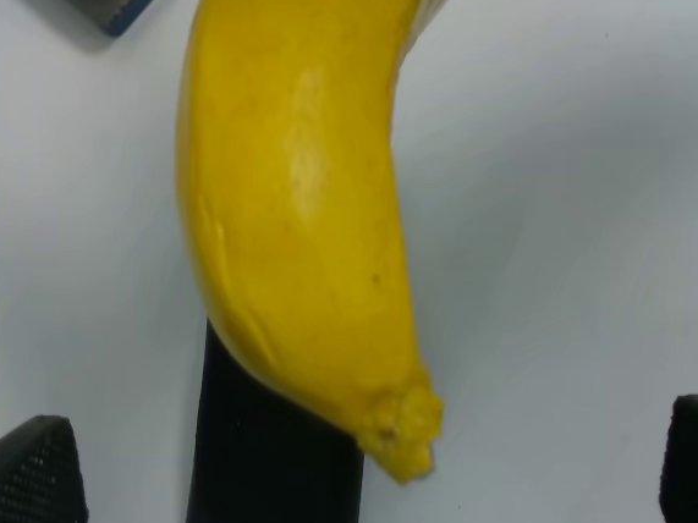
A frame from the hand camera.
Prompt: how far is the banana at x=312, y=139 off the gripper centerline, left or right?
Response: left 1.0 cm

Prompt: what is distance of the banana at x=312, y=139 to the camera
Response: 12.6 cm

